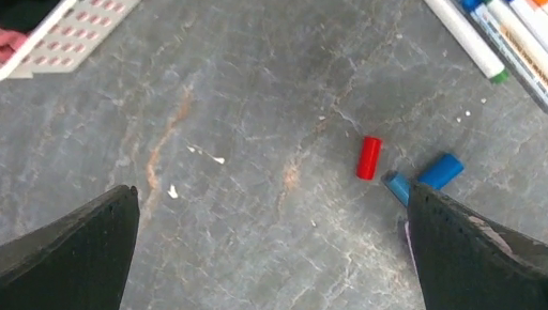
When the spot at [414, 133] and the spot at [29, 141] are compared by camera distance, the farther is the spot at [29, 141].
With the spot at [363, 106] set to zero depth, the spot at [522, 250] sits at -24.4 cm.
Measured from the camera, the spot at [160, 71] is 36.1 cm away.
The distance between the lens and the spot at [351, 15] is 32.8 cm.
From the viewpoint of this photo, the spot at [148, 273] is 38.4 cm away.
